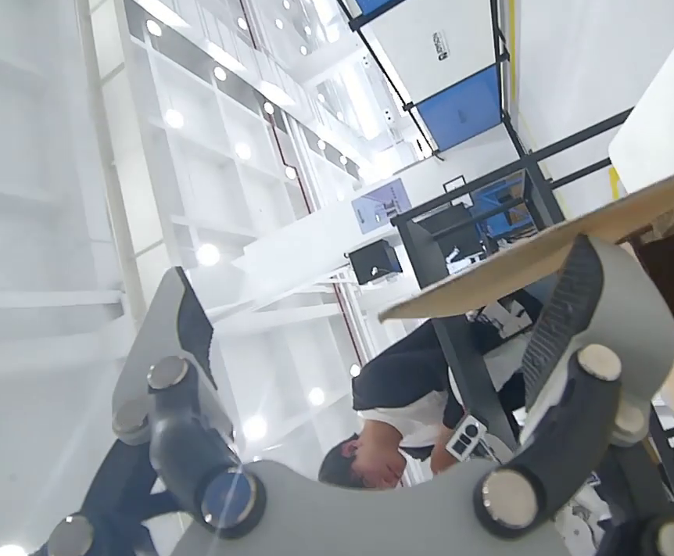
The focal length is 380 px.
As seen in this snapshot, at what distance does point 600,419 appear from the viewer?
0.065m

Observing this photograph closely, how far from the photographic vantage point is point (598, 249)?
84mm

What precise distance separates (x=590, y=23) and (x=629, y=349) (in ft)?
7.314

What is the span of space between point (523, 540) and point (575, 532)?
0.563m

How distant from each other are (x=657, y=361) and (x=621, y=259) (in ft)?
0.075

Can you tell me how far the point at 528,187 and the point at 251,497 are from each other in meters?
1.061

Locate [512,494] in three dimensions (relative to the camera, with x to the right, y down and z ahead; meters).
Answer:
(0.025, 0.031, 0.055)

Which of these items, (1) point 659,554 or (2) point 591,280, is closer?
(1) point 659,554

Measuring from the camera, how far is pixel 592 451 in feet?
0.205

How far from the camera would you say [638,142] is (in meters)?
0.462

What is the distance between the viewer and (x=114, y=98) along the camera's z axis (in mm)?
3804

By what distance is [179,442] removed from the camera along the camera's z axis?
0.242 feet

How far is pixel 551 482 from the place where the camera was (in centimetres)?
5.9

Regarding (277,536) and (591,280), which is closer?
(277,536)

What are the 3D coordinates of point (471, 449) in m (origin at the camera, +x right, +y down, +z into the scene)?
(0.170, 0.224, 0.493)

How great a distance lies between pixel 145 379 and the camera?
0.094m

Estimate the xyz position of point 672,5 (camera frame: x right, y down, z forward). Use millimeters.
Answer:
(1106, -893, 969)

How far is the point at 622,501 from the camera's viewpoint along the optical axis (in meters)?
0.069

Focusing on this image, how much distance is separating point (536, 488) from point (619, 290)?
45 mm

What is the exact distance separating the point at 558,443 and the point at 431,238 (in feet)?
3.468
